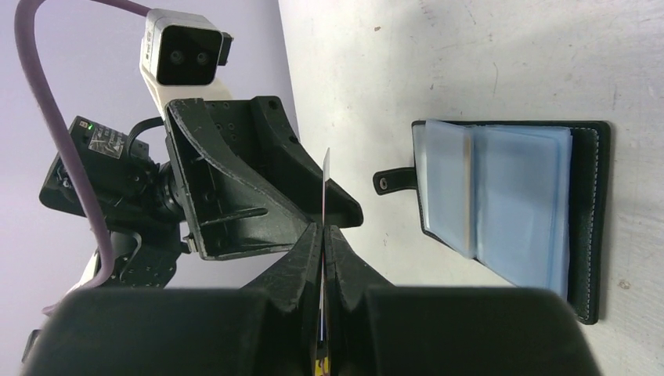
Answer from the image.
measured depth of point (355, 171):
46.1cm
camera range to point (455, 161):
24.1cm
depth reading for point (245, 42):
69.6cm
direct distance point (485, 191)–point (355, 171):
25.0cm
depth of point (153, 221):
29.7cm
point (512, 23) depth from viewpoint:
18.6cm
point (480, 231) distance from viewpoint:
23.3cm
